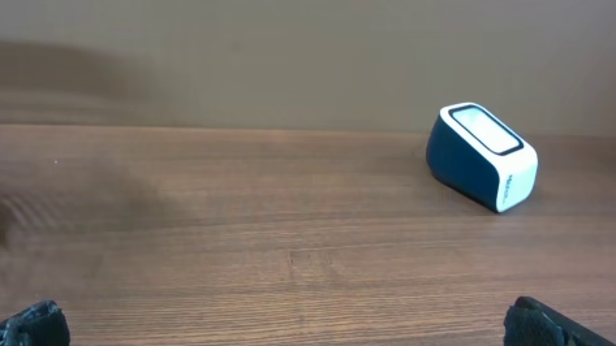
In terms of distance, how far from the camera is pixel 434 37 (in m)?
0.609

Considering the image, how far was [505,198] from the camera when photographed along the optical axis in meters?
0.482

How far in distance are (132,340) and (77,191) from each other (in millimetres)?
214

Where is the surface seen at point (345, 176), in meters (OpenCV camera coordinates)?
(0.046, 0.004, 0.530)

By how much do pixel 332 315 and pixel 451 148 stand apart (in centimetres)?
27.2

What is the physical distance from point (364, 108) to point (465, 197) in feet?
0.690

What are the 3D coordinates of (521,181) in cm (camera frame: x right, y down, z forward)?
(24.2, 1.0, 49.0)

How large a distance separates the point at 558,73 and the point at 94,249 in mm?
692

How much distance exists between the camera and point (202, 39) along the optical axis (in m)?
0.556

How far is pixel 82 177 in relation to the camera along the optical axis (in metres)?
0.458

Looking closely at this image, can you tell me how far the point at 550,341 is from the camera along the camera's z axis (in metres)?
0.079

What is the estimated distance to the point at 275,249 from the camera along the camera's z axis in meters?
0.393

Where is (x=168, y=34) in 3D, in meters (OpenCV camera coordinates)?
(-0.183, -0.182, 0.546)

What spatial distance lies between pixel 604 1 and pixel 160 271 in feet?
2.297

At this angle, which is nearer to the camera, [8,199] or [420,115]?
[8,199]

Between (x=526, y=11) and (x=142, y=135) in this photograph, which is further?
(x=526, y=11)

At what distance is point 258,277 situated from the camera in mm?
357

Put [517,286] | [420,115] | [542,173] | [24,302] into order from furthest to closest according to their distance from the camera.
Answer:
[420,115], [542,173], [517,286], [24,302]

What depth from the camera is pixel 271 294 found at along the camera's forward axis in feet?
1.119

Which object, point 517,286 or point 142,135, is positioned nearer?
point 517,286

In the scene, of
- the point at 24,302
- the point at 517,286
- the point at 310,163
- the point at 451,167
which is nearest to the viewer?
the point at 24,302

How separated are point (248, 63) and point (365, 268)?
1.112ft

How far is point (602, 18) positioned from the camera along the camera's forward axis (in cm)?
63.9
